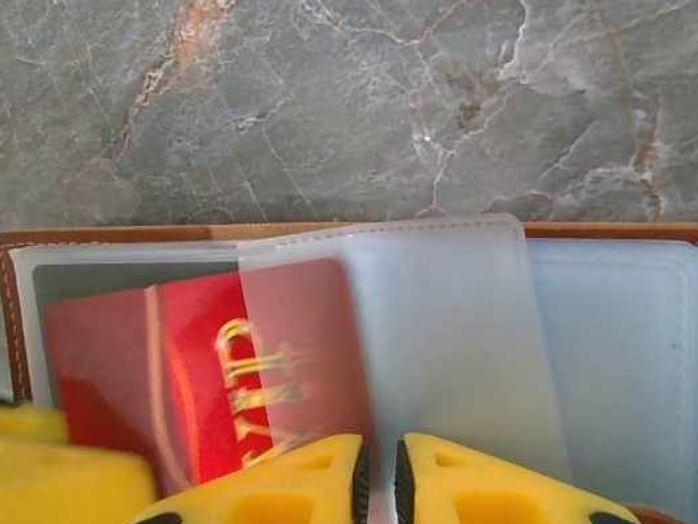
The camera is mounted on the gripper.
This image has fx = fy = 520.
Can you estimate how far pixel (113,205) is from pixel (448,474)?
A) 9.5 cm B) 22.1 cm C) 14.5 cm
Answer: A
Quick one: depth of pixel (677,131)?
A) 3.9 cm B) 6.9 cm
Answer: B
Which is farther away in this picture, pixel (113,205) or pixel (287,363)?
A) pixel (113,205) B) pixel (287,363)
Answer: A
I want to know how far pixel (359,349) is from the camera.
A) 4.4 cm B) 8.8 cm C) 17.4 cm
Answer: B
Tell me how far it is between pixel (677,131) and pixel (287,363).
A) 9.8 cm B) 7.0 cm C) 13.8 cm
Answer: B
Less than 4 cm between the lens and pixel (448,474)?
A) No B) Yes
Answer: A
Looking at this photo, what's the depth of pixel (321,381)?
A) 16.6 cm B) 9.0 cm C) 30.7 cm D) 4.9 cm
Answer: B
